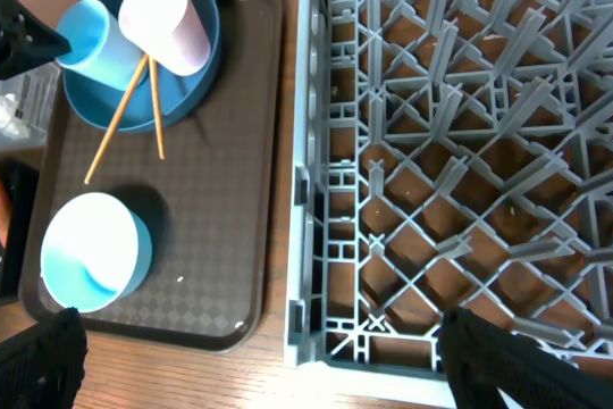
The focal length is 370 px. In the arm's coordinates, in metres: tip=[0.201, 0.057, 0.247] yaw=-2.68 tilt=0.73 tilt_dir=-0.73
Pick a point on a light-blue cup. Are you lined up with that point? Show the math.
Light-blue cup: pixel (105, 56)
Going straight down, the gripper lands at: (342, 305)
Gap right in the picture ≈ -0.227 m
Gap up in the picture ≈ 0.253 m
Picture right, in the arm's axes = (cos(yaw), sin(yaw)) = (cos(-2.68), sin(-2.68)) = (-0.895, -0.445)
Picture up, in the arm's axes = (-sin(yaw), cos(yaw)) = (0.445, -0.895)
Move = gap right × picture right + gap up × picture up = -0.227 × (-0.895, -0.445) + 0.253 × (0.445, -0.895) = (0.316, -0.125) m
New position = tip + move = (0.201, 0.057) + (0.316, -0.125) = (0.517, -0.068) m
Distance to move = √(0.316² + (-0.125)²) = 0.340 m
Lined up (within 0.02 m)? 0.340 ≥ 0.02, so no
